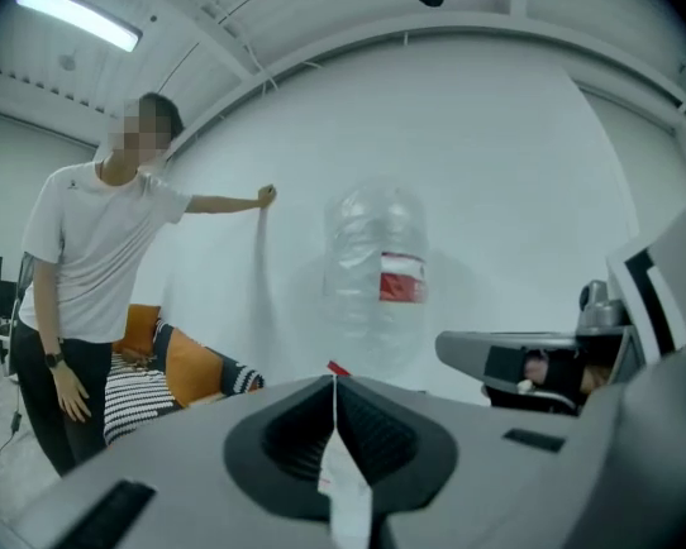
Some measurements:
So is pixel (438,210) further from the camera than 110 cm, would you say? Answer yes or no.
=> No.
What's the depth of pixel (200,165) in this frame (centimeters)? A rough figure will do.
=> Its depth is about 147 cm.
How far back from the lens is pixel (212,300) (centimeters)? A rough figure will do.
=> It's about 104 cm away.
